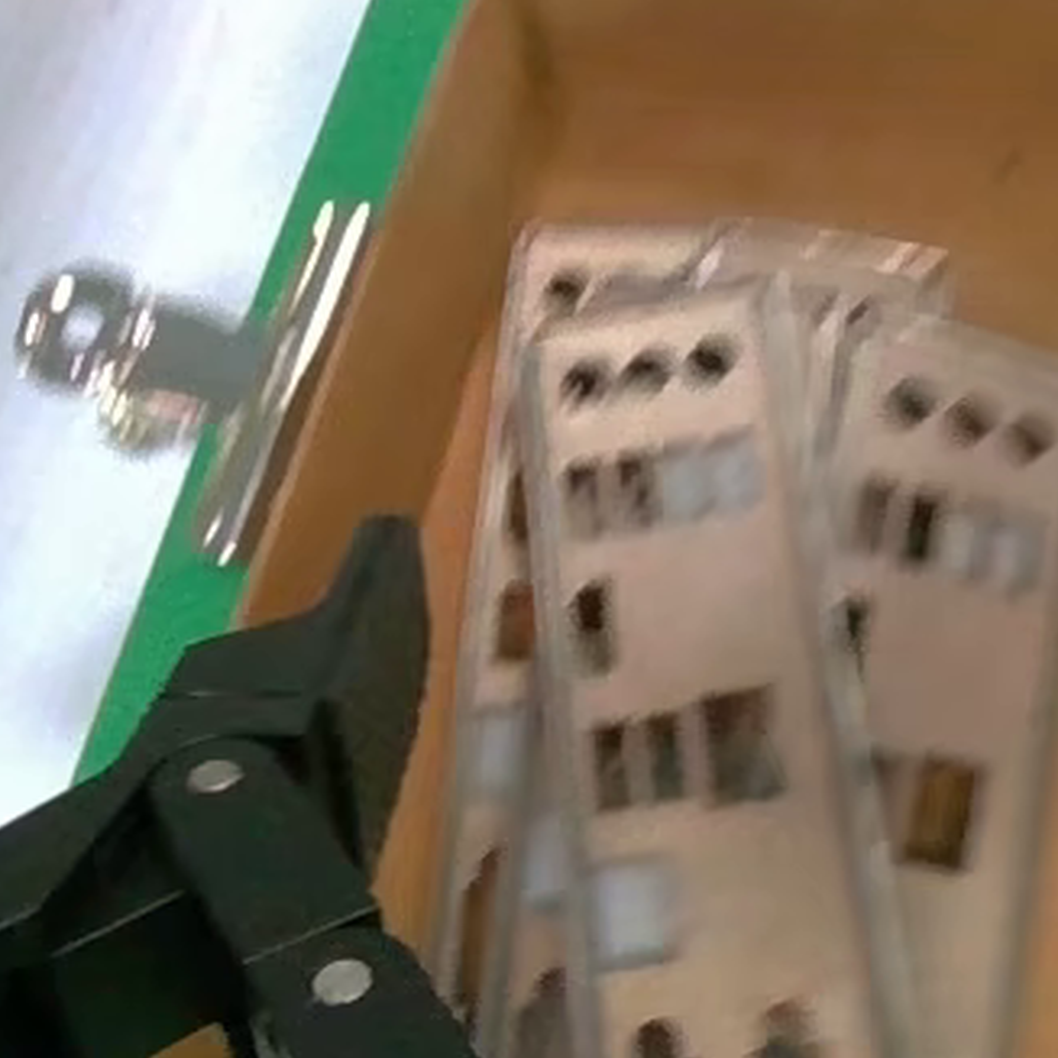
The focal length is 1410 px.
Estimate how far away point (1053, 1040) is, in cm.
22.0
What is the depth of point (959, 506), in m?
0.244
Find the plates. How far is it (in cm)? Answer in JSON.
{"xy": [710, 674], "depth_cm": 22.8}
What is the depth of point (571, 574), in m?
0.236
